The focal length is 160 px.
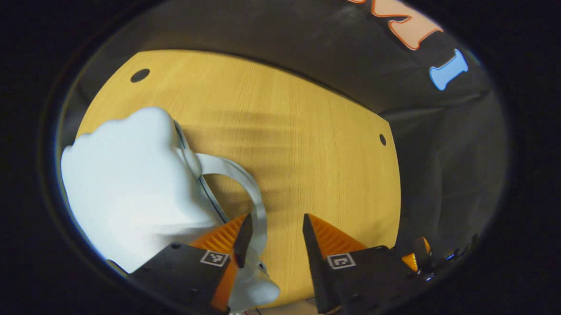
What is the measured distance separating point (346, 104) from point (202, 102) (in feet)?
1.44

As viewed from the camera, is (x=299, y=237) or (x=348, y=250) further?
(x=299, y=237)

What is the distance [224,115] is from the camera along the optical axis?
27.1 cm

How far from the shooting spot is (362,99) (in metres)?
0.46

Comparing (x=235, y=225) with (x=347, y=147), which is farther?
(x=347, y=147)

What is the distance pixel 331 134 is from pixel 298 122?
0.11 m

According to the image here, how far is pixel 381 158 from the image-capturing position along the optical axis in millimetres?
484

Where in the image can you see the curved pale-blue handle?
(256,203)

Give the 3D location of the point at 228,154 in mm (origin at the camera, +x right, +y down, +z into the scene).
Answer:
(-93, -5, 258)

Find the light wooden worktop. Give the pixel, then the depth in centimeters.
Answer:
(310, 139), 34.8 centimeters

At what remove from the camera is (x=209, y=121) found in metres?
0.26

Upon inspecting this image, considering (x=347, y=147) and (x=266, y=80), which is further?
(x=347, y=147)

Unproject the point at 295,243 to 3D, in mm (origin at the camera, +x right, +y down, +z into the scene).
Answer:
(31, 201, 266)

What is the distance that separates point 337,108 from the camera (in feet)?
1.40

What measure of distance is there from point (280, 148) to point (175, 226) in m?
0.25

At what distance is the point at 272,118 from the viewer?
317mm

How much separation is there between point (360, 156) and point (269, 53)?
42.0 centimetres

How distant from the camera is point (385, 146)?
52.5cm

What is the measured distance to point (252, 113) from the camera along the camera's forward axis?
0.982 ft
